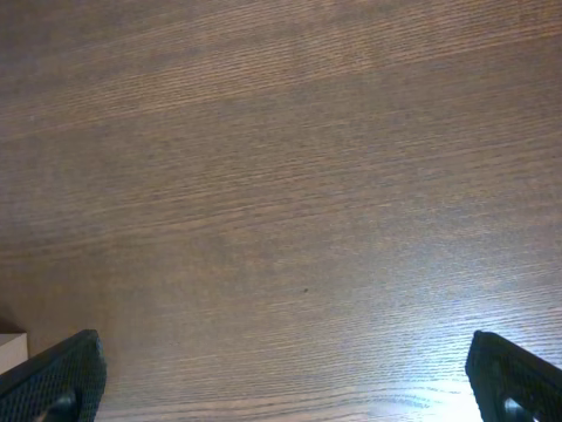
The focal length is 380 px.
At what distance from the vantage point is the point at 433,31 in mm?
284

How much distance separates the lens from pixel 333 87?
0.958 feet

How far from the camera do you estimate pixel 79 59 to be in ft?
0.996

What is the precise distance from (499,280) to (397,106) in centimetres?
15.9

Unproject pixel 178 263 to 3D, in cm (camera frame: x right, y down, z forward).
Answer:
(-8.3, 4.2, 30.9)

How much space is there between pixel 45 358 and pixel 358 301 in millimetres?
254

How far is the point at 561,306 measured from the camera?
0.957 feet

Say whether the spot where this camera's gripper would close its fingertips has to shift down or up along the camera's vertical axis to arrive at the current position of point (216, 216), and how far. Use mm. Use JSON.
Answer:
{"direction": "up", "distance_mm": 30}

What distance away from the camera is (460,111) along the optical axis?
0.287 meters

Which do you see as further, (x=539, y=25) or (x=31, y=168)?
(x=31, y=168)

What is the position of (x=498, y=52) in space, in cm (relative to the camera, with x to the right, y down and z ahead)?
(16.5, -12.1, 28.2)

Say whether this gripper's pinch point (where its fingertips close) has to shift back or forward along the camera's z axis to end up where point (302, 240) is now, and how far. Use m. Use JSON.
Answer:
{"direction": "forward", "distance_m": 0.207}

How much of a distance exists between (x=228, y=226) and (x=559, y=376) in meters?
0.255

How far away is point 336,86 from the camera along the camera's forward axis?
29.2 cm

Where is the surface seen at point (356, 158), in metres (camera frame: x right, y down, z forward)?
(0.059, -0.041, 0.294)

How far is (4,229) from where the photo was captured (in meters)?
0.317

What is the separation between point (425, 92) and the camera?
0.943ft

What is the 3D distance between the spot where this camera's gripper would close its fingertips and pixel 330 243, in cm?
20.9

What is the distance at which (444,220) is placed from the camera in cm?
29.3

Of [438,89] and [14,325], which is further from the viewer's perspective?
[14,325]

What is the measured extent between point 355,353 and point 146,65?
283mm

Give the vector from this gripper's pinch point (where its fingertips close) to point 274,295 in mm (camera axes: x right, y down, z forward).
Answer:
(-7, 34, 211)

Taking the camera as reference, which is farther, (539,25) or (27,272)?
(27,272)

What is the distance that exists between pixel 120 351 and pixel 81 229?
106mm

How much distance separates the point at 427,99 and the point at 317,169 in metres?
0.100
